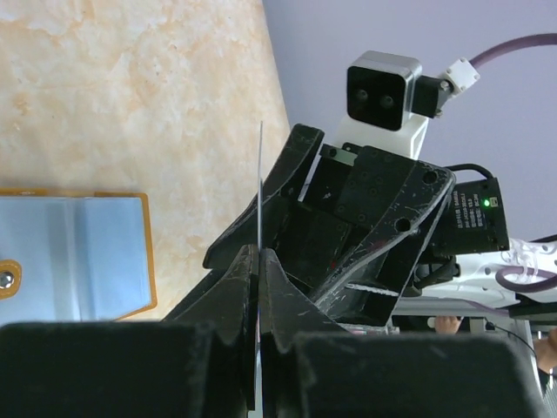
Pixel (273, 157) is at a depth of 637 millimetres.
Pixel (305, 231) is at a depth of 239 millimetres.
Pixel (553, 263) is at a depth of 421 millimetres.
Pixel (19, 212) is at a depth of 224 millimetres.
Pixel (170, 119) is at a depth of 387 millimetres.
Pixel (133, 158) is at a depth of 333 millimetres.
